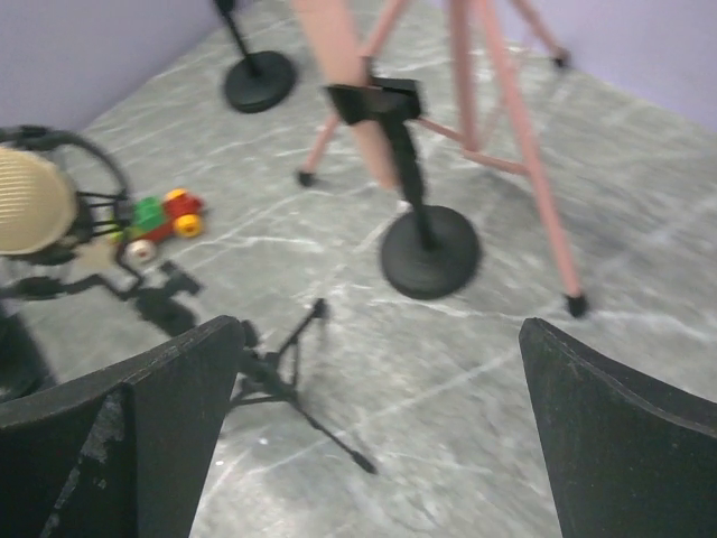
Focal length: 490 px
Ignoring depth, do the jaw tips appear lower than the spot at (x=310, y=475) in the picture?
no
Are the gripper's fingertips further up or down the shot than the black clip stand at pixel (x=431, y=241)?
down
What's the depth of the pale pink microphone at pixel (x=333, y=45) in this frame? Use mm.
338 millimeters
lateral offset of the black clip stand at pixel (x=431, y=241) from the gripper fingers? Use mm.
right: 41 millimeters
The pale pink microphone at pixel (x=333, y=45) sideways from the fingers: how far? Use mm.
left: 39 millimeters
